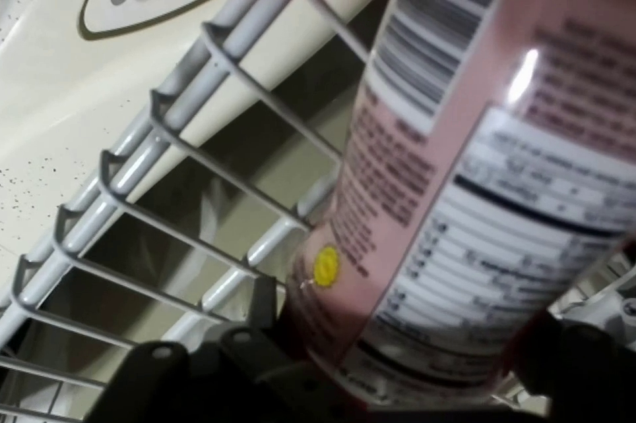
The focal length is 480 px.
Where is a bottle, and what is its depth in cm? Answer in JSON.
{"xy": [531, 136], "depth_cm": 8.1}
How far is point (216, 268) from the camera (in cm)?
71.5
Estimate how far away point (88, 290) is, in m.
0.95
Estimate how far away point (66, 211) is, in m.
0.16
